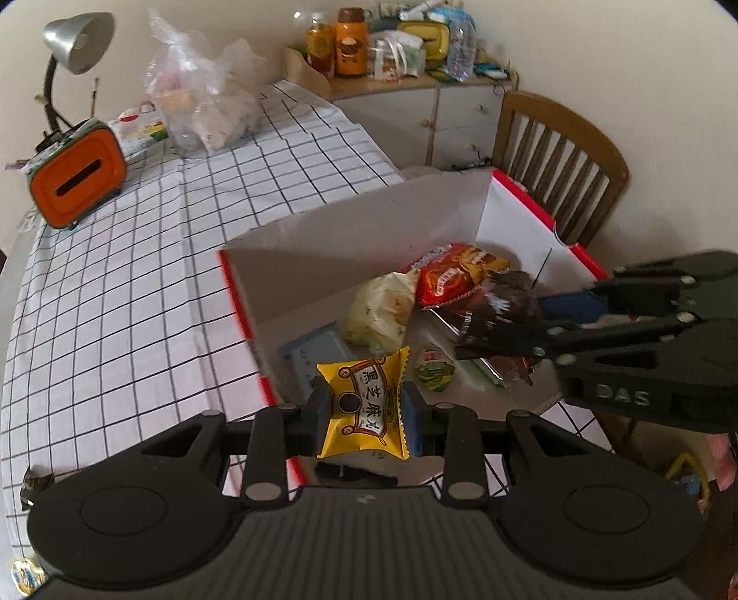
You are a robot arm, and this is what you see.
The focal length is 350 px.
the cluttered cabinet at pixel 415,55 behind the yellow snack packet at pixel 364,406 (depth): 22.3 inches
camera depth of the brown packet at pixel 498,314: 6.4 inches
the plastic bag at pixel 202,106 range from camera: 18.9 inches
the wooden chair at pixel 562,166 camera depth: 32.4 inches
depth to the pale packet at pixel 382,309: 11.6 inches
